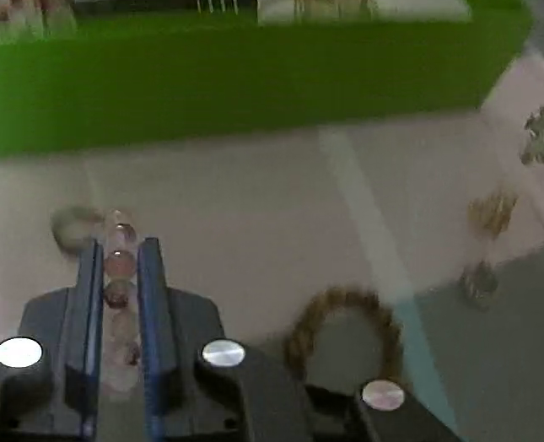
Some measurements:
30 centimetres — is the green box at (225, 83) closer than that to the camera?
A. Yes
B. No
A.

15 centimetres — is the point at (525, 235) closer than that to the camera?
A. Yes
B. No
B.

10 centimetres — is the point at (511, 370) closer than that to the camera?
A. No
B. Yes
A.

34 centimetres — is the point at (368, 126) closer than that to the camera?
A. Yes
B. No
A.

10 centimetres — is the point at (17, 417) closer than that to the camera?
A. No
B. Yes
B.

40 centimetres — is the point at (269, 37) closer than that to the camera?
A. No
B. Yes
B.

